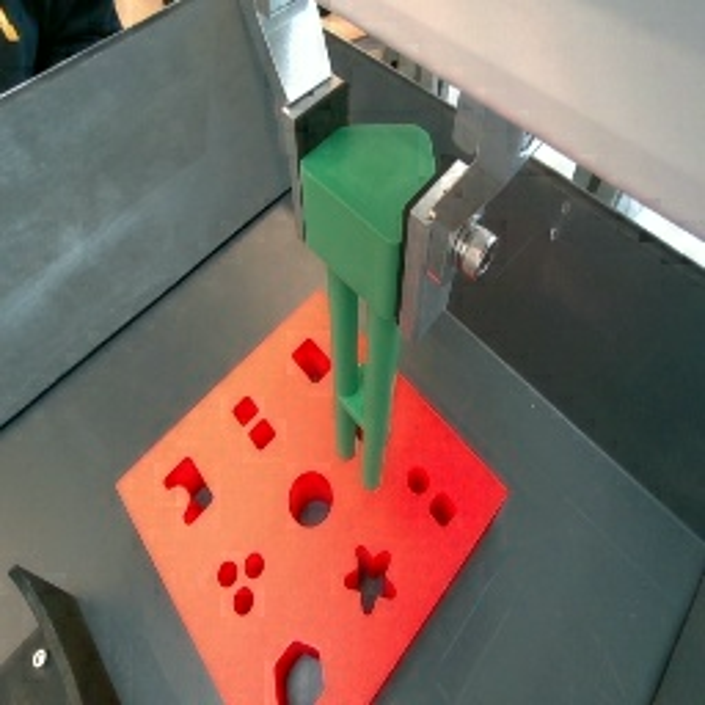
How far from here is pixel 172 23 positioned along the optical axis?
511mm

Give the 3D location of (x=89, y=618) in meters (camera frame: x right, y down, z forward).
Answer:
(-0.214, 0.168, 0.357)

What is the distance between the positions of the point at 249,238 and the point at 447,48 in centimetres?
49.4

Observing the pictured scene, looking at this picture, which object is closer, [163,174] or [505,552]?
[505,552]

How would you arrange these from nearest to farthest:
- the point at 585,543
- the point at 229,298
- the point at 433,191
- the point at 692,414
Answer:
the point at 433,191
the point at 692,414
the point at 585,543
the point at 229,298

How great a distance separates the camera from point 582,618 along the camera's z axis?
0.345 m

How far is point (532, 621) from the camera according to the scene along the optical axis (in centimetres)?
34.5

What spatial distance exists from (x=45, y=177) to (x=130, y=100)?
0.371ft

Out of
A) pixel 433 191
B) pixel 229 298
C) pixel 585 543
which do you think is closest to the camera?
pixel 433 191

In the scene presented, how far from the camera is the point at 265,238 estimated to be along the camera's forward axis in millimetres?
548

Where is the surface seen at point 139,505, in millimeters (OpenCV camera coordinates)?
(-167, 93, 346)

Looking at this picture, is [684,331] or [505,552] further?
[505,552]

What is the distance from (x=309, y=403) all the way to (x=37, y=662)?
0.862 feet

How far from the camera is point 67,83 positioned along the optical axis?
463mm

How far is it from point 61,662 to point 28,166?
0.369 m

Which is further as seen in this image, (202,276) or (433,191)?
(202,276)

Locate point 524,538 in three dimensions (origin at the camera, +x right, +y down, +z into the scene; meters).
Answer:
(0.158, 0.122, 0.374)

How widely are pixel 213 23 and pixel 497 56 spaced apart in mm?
568

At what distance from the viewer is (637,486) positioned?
390 millimetres

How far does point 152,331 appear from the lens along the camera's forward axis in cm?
48.7

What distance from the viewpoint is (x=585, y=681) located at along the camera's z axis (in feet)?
1.068

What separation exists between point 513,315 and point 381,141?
33.5cm

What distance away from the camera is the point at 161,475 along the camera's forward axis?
0.357m
